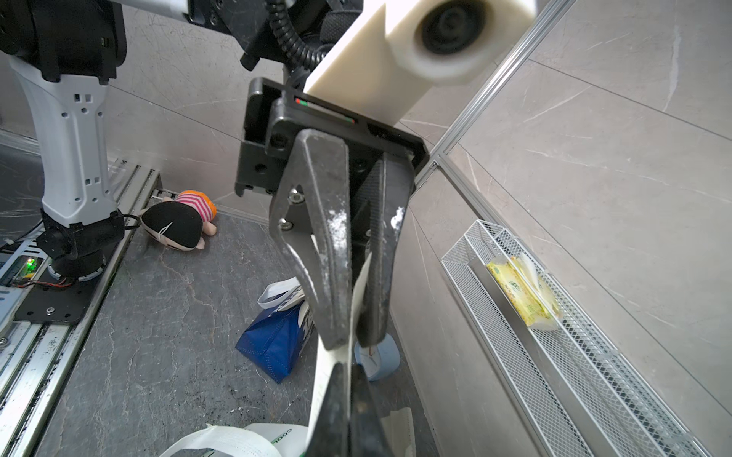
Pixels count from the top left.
Query: the depth at the surface at (462, 242)?
Result: It's 596 mm away.
Query: Which is the closer of the two, the surface at (285, 96) or the surface at (158, 148)?
Result: Going with the surface at (285, 96).
Query: does the surface at (55, 102) sit closer to the lens than the surface at (649, 319) does
Result: Yep
Query: Tell me the distance between the camera and the surface at (109, 315).
Result: Roughly 433 mm.
Query: How far is the surface at (158, 148) located from the surface at (55, 102)?
Result: It comes to 433 mm.
Query: Is the surface at (622, 201) at less than 900 mm from the camera?
Result: Yep
